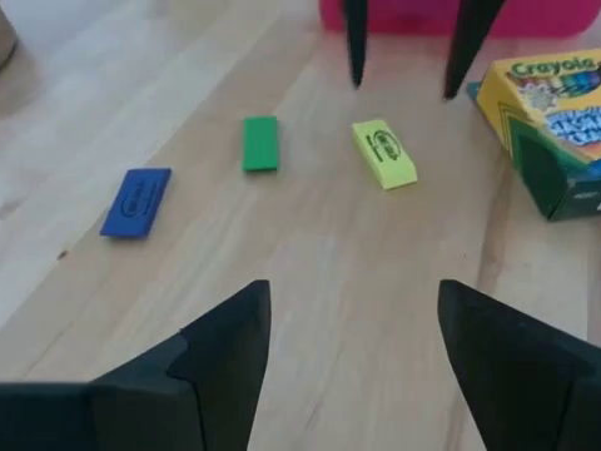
Query: At what distance from the camera does point (386, 236) appear? Use m. Roughly is fine. Return JSON.
Result: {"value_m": 0.20}
Query: What's the length of the vector from point (510, 39) to point (455, 191)? Use m. Roughly is fine. Return JSON.
Result: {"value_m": 0.17}
Query: How far would I have to move to get from point (386, 236) to point (10, 159) in a straight line? Use m. Roughly is fine. Return JSON.
Result: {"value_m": 0.22}
Query: Distance to point (510, 39) exceeds distance to point (455, 191) by how much? Use m. Roughly is fine. Return JSON.
Result: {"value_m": 0.09}
Query: Find the depth of point (324, 422). Use m. Roughly is fine. Return JSON.
Result: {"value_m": 0.15}
Query: Point (19, 40) nearer to the lens than point (312, 110)? Return JSON.
Result: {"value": false}
Query: how far away is point (10, 159) from the camera in this shot
Use m. Roughly is fine. Return JSON.
Result: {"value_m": 0.24}
Query: Report the point-to-point distance between point (324, 422) and point (19, 40). Use m. Roughly is fine. Return JSON.
Result: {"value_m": 0.36}
